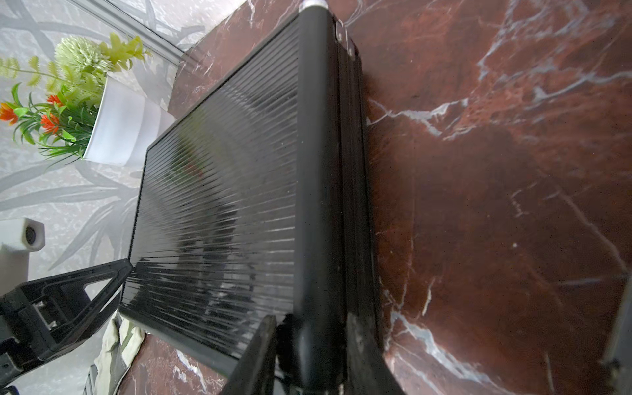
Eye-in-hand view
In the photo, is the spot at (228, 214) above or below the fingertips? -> The spot at (228, 214) appears above the fingertips in the photo.
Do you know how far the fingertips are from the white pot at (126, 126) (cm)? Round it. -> That's about 39 cm.
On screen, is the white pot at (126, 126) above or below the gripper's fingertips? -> The white pot at (126, 126) appears above the gripper's fingertips in the 2D image.
